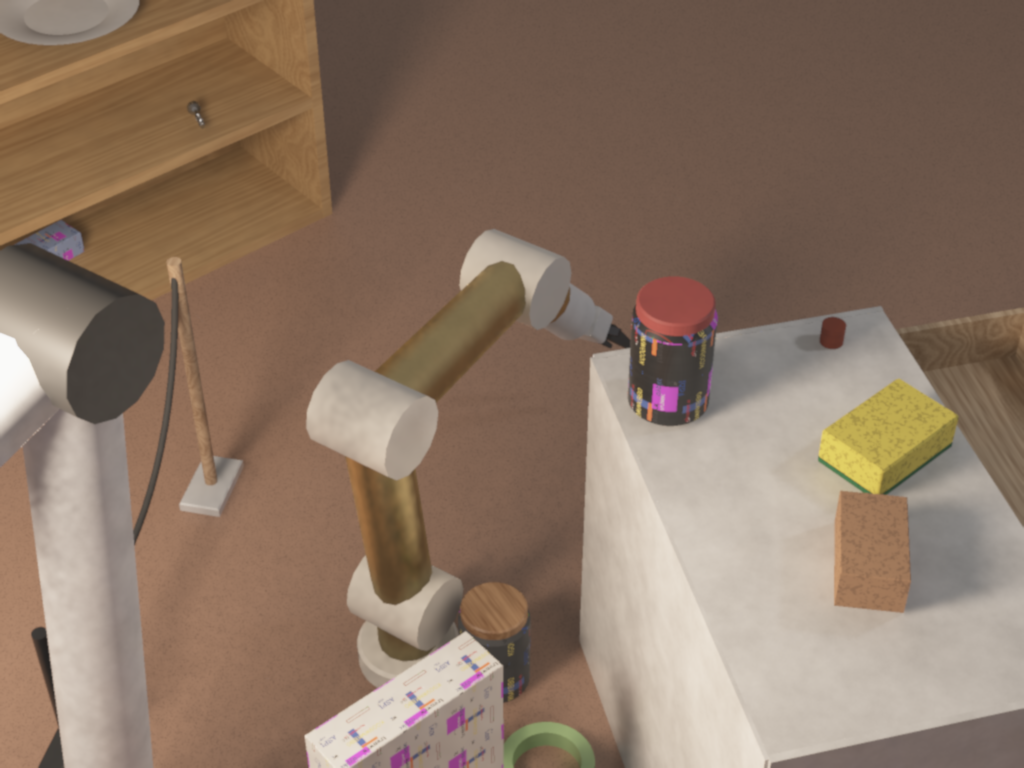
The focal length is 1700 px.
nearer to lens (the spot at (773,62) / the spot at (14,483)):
spot at (14,483)
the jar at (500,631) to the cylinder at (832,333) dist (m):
0.5
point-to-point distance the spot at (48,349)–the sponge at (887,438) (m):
0.8
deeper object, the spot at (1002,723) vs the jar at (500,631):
jar at (500,631)
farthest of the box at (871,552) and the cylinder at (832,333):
cylinder
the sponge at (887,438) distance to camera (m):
1.6
